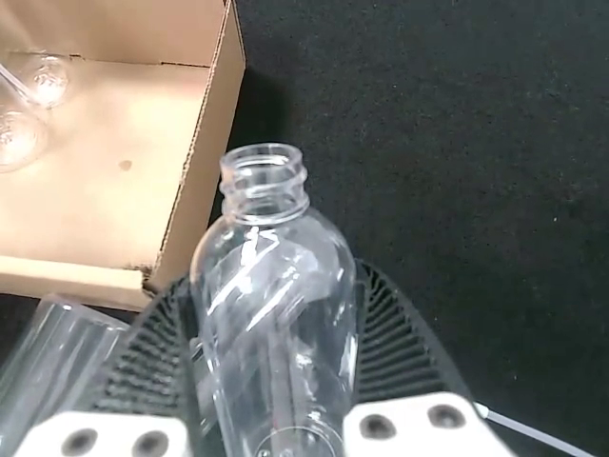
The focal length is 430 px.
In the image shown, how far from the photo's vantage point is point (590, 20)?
24.3 centimetres

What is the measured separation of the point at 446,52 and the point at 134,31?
0.17 m

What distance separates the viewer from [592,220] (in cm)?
19.9

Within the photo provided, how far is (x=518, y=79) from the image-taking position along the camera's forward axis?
231 millimetres

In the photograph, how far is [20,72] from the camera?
0.25 metres

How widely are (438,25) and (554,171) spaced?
0.11 metres

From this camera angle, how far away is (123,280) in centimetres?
14.7

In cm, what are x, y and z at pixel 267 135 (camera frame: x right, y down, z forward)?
(-1.6, -4.7, 22.8)

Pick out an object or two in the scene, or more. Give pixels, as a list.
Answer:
- clear bottle [270,296]

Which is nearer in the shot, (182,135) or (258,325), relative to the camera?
(258,325)

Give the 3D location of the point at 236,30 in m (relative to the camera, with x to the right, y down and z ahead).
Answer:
(-0.031, -0.098, 0.219)

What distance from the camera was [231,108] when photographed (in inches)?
8.74

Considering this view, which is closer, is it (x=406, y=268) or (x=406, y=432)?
(x=406, y=432)

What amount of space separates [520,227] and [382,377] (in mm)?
142

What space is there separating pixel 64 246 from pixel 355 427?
18.5cm

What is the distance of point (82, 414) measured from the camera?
79 millimetres

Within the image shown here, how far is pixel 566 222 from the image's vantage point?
0.655 feet

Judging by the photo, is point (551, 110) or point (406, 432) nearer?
point (406, 432)
